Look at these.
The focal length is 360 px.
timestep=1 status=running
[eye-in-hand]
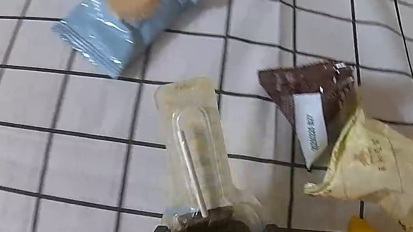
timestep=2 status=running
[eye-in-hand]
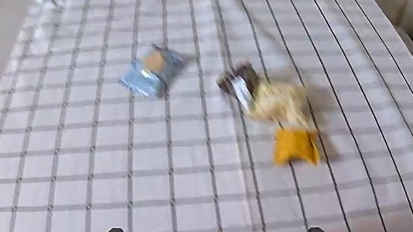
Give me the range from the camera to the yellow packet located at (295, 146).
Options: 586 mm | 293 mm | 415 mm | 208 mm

415 mm

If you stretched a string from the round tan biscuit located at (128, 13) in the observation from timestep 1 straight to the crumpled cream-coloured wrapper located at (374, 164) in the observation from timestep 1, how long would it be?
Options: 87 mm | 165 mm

165 mm

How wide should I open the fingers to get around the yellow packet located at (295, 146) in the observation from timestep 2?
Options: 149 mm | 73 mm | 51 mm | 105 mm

51 mm

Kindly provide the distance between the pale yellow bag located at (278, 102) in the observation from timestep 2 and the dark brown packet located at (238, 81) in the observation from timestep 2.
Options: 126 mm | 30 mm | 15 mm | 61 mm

61 mm

